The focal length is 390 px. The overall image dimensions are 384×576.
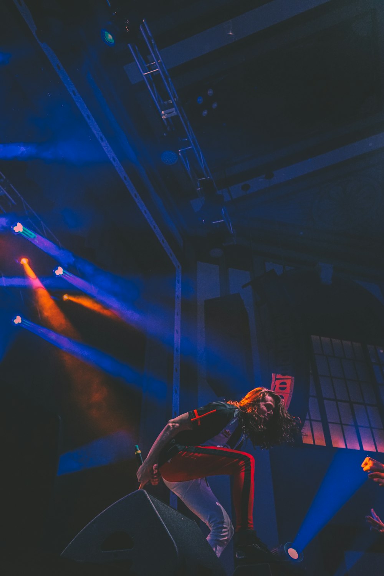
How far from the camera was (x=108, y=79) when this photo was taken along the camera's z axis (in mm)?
5055

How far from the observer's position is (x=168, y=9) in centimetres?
480

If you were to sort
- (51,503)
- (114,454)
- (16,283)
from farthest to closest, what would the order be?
(16,283) → (114,454) → (51,503)

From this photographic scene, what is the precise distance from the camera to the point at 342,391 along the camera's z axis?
7.04 meters

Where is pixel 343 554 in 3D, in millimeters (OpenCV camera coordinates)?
(1901, 3342, 4941)

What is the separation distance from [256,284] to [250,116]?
2.63 metres

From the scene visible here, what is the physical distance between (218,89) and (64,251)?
3.24 meters

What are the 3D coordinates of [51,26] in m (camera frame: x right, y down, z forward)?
(-1.27, -2.37, 3.57)

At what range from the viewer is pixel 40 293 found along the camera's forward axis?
238 inches

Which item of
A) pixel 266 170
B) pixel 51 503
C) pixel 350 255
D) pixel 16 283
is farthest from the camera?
pixel 350 255

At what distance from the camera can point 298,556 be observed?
1.92 m

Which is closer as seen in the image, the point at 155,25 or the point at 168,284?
the point at 155,25

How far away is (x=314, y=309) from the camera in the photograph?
7.66m

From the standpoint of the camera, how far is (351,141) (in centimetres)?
666

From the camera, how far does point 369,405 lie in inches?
277

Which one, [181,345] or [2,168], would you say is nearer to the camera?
[2,168]

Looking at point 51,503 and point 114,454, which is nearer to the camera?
point 51,503

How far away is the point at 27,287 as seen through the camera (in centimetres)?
591

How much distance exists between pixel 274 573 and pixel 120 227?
15.7 ft

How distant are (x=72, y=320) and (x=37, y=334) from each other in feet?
1.74

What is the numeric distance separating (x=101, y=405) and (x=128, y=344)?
3.13 ft

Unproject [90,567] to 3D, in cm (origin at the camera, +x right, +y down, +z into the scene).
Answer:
(-31, 84, 118)

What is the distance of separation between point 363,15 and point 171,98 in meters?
2.78
